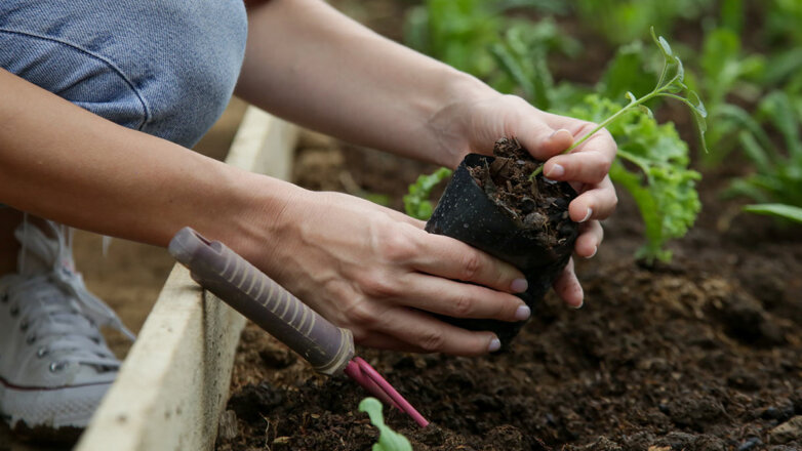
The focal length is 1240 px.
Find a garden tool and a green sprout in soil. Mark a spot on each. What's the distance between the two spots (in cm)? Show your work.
Garden tool: at (281, 314), depth ≈ 71.0 cm
Green sprout in soil: at (660, 90), depth ≈ 74.6 cm
Difference across the image ≈ 26.1 cm
Depth difference = 74.6 − 71.0 = 3.6 cm
Straight-line distance = √(difference across the image² + depth difference²) = √(26.1² + 3.6²) = 26.3 cm
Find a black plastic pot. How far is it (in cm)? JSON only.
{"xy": [497, 240], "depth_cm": 74.9}
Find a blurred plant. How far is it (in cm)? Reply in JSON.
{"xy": [646, 141], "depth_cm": 95.9}
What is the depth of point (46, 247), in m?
0.923
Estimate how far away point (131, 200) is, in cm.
71.1
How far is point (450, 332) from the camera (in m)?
0.770
